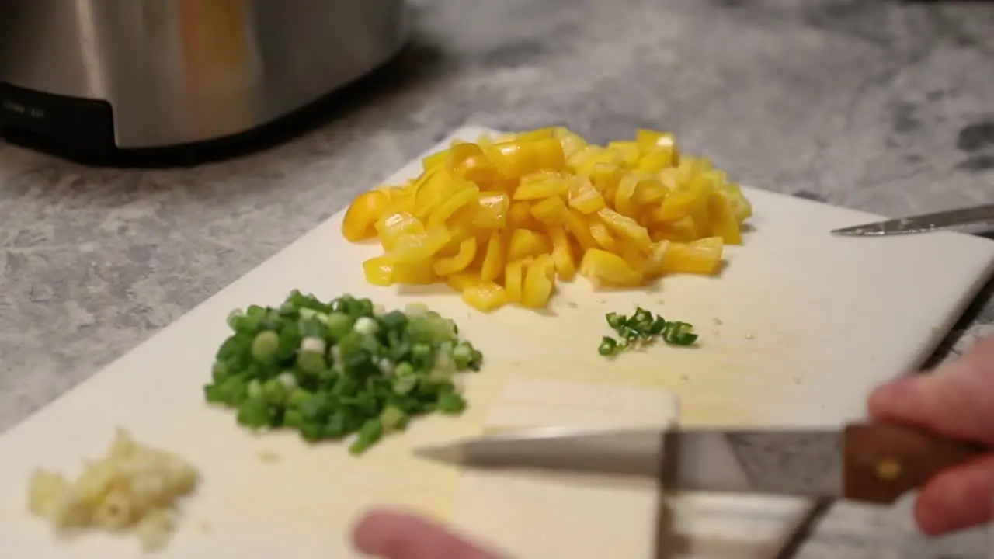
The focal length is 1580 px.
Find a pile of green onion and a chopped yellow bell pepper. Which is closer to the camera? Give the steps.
Pile of green onion: at (339, 368), depth ≈ 50.0 cm
Chopped yellow bell pepper: at (547, 217), depth ≈ 57.8 cm
Compare the depths: 50.0 < 57.8
Answer: pile of green onion
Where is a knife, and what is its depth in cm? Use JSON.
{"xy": [728, 459], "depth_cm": 45.1}
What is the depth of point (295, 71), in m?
0.721
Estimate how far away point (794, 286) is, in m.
0.579
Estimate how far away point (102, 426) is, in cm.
48.7
